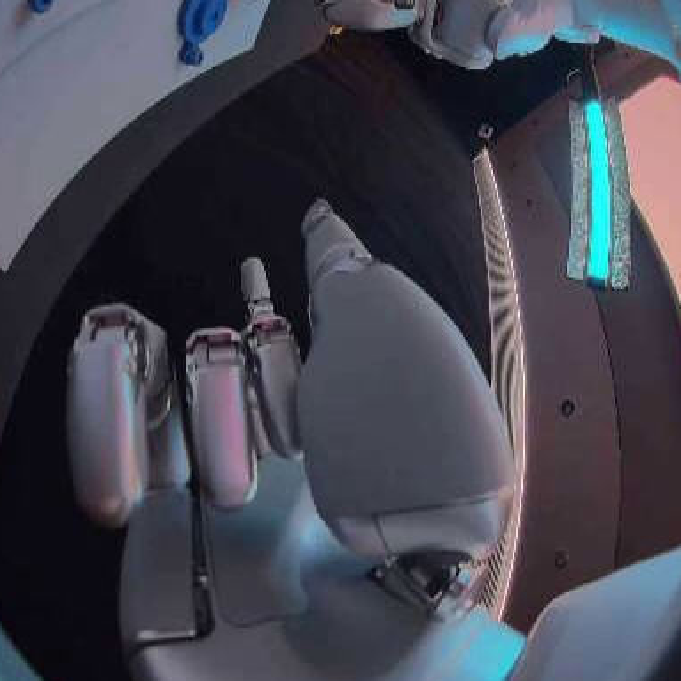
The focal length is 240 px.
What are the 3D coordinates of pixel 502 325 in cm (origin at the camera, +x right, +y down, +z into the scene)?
(107.2, -5.6, 138.7)

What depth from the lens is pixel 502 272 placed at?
59.76 inches

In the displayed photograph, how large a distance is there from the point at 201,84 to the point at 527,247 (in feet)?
6.485

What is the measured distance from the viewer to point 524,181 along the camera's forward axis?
1.566 m

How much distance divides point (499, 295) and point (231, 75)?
5.864 ft

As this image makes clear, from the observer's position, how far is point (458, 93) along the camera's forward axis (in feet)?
6.253

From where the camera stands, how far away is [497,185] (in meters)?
1.823

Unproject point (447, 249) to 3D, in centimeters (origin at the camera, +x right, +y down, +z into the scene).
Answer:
(61.9, -40.4, 125.4)

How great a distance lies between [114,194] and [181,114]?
0.411 feet

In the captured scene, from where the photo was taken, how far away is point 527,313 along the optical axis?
1.267 m

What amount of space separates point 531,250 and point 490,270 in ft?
1.113

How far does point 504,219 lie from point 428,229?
110.6 centimetres

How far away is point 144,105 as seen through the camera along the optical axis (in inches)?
5.46

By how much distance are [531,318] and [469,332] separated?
49.4 centimetres

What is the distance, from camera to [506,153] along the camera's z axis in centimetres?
183.2

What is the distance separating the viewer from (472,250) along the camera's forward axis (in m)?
1.503

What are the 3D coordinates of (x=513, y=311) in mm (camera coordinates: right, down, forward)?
(1145, -126, 1355)

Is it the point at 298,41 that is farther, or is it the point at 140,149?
the point at 298,41

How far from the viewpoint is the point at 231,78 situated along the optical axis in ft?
0.862
